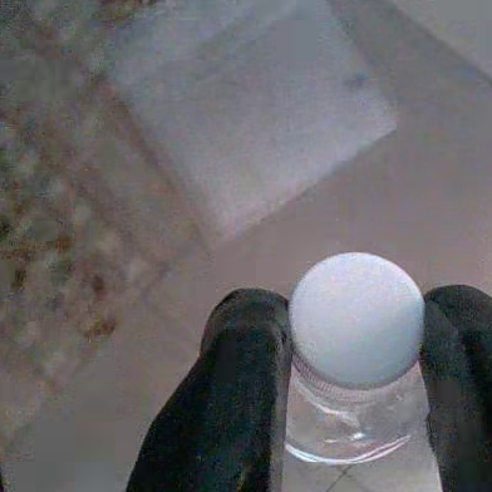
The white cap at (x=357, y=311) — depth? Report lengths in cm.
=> 9.4 cm.
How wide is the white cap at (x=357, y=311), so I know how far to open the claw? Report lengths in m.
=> It measures about 0.024 m.
